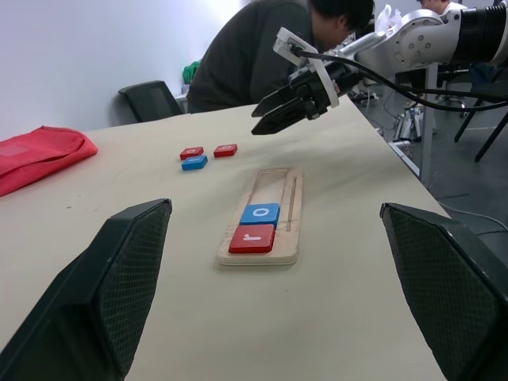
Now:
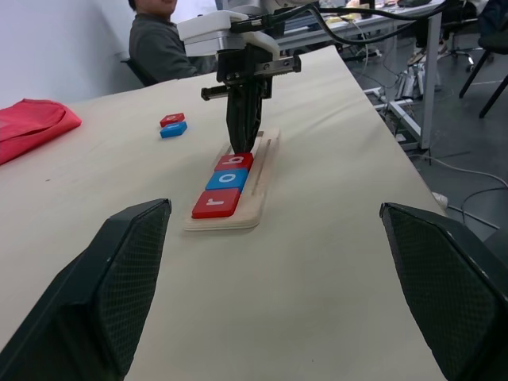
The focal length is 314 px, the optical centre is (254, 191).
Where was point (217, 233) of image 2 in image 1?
[255, 269]
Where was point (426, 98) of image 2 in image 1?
[425, 140]
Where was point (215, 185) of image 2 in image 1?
[249, 219]
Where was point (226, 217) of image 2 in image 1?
[264, 253]
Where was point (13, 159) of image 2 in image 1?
[30, 184]
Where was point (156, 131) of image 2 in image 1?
[177, 163]
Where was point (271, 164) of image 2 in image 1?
[301, 202]
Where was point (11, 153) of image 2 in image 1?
[29, 178]
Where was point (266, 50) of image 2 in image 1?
moved
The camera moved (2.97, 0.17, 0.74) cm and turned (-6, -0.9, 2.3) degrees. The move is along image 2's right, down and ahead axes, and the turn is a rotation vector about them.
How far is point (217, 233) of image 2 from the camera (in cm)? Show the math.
In image 1: (255, 269)
Lens distortion: small
Corrected for the turn = (255, 269) rotated by (6, 0.9, -2.3) degrees = (262, 235)
Shift in x = 262 - 217 = 45 px
Pixels from centre = 262 - 254 = 8 px
Depth = (focal length * move right - pixels from centre * move ahead) / shift = (314 * 2.97 - 8 * 0.74) / 45 = (932.58 - 5.92) / 45 = 926.66 / 45 = 20.6 cm
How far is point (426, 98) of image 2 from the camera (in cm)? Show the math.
In image 1: (425, 140)
Lens distortion: small
Corrected for the turn = (425, 140) rotated by (6, 0.9, -2.3) degrees = (433, 98)
Shift in x = 433 - 426 = 7 px, too small to triangulate
Depth by eye: about 128.0 cm
